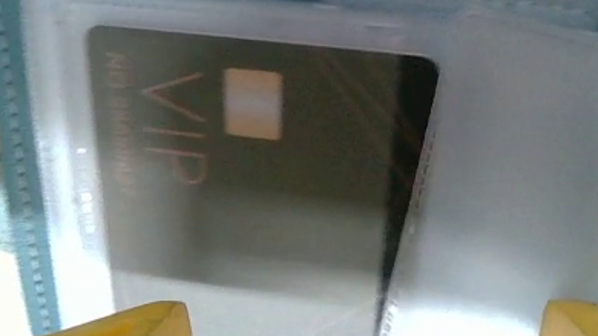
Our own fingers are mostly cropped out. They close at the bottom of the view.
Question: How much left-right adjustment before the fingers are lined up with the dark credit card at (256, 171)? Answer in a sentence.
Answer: My estimate is 0.018m to the left.

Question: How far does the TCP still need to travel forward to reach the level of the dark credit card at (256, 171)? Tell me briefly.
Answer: Roughly 0.015m.

